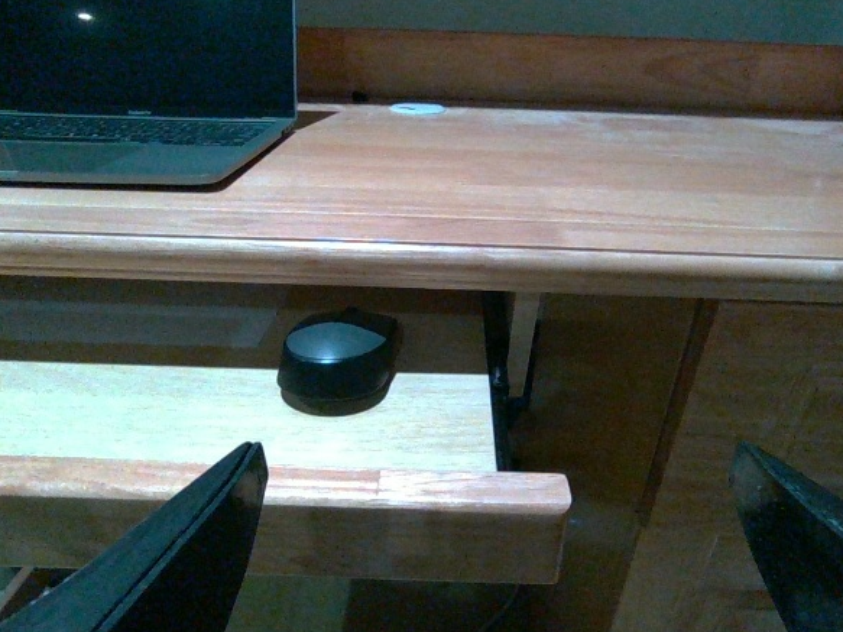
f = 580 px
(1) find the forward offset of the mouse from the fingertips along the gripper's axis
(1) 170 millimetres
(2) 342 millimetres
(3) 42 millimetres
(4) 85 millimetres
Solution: 1
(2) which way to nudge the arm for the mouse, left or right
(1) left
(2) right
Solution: 1
